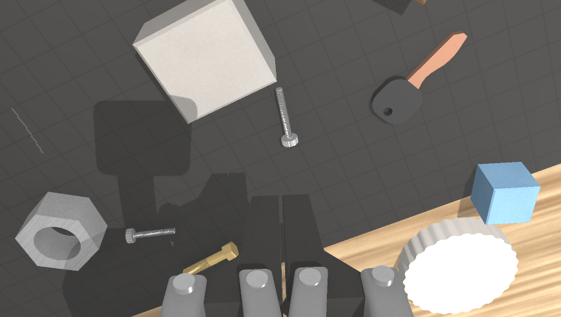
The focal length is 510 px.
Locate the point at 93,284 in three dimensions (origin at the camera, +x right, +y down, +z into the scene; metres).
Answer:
(-0.101, 0.068, 0.272)

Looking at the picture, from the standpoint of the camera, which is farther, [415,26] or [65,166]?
[65,166]

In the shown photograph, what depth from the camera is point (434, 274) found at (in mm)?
262

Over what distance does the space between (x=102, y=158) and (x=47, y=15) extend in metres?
0.066

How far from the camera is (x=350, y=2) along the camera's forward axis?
194 mm

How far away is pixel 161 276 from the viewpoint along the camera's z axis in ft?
0.888

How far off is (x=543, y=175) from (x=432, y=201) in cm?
5.4

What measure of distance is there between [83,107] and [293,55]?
0.091 m

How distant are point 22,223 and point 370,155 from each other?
0.171 m

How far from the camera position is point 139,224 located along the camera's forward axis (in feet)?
0.821

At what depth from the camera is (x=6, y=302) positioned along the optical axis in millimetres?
277

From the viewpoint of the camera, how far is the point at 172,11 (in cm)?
18.6

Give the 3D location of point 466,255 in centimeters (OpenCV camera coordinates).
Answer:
(9.4, 4.9, 25.6)

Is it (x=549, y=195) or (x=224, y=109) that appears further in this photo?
(x=549, y=195)

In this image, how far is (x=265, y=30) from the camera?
0.198 metres

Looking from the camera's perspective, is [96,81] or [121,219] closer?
[96,81]

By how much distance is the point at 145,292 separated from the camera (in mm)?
277

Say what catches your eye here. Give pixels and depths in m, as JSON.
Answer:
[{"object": "cap", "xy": [457, 265], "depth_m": 0.259}, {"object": "bolt", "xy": [288, 135], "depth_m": 0.220}, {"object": "nut", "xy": [56, 243], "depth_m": 0.245}, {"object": "block", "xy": [206, 55], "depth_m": 0.177}, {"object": "cube", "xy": [504, 193], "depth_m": 0.222}, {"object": "key", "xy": [407, 88], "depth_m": 0.211}]
